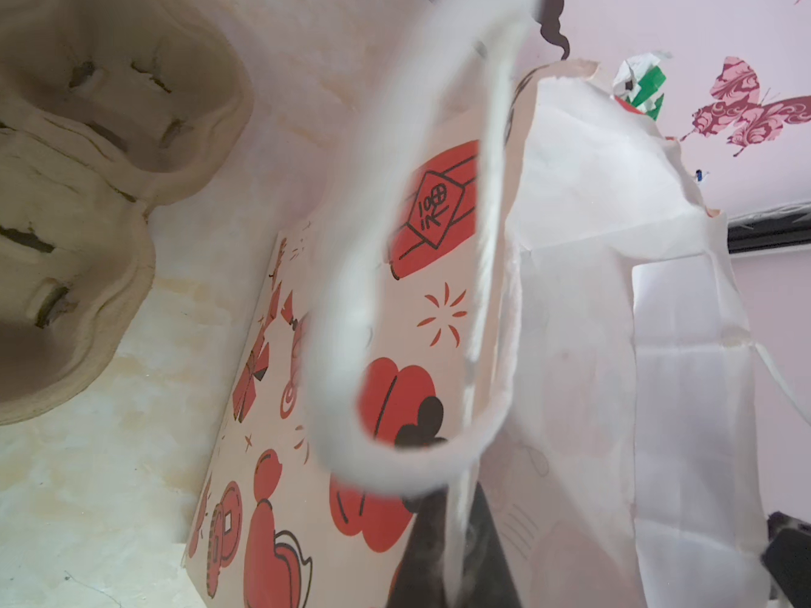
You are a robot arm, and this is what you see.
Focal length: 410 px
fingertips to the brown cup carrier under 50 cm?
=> yes
